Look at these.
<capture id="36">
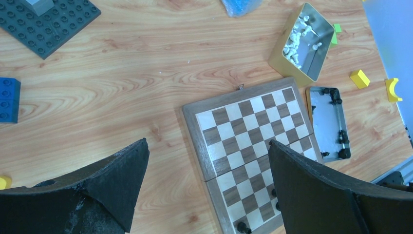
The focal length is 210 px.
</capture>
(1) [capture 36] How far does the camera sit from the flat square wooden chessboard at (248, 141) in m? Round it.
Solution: 0.42 m
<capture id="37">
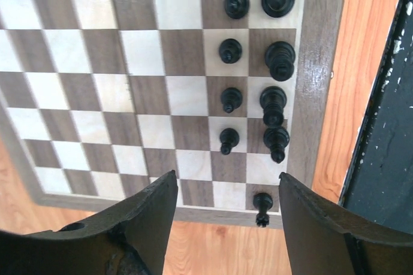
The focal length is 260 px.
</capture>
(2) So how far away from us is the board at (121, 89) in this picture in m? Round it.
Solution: 0.20 m
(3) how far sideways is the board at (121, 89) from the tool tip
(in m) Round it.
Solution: left by 0.08 m
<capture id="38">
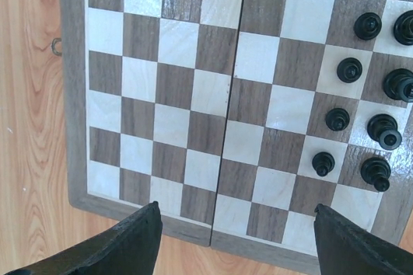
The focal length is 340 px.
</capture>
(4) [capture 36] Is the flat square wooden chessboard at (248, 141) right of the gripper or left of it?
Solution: right
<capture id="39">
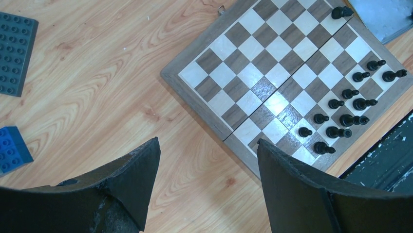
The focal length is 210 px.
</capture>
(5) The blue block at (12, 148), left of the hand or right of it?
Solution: left
